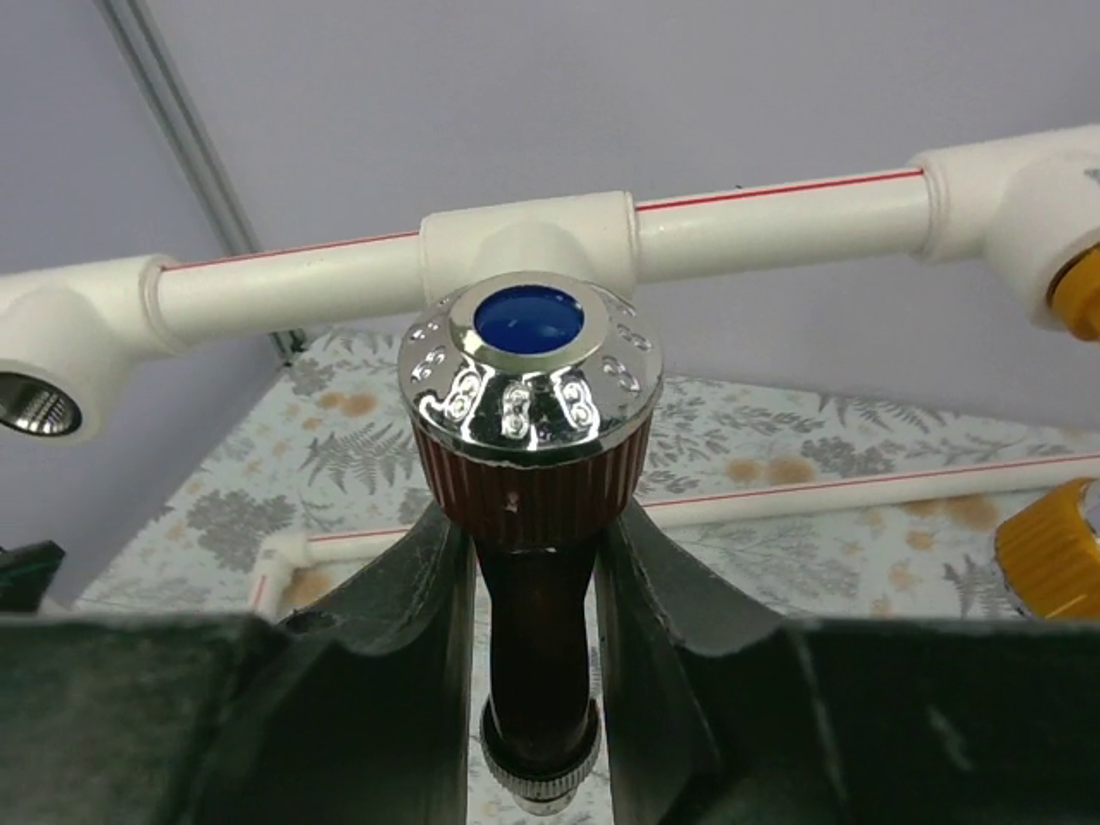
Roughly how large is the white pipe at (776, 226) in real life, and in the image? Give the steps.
Physical span ≈ 7.8 cm
Endpoints: (638, 243), (928, 208)
Apparent span = sqrt((928 - 638)^2 + (243 - 208)^2) = 292 px
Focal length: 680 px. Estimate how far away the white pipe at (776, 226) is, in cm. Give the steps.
Distance = focal length * physical span / apparent span = 680 * 7.8 / 292 = 18.2 cm
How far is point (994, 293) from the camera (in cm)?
55.5
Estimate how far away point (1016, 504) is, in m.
0.555
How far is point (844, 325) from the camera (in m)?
0.624
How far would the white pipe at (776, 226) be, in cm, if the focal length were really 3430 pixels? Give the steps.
Distance = focal length * physical span / apparent span = 3430 * 7.8 / 292 = 91.6 cm
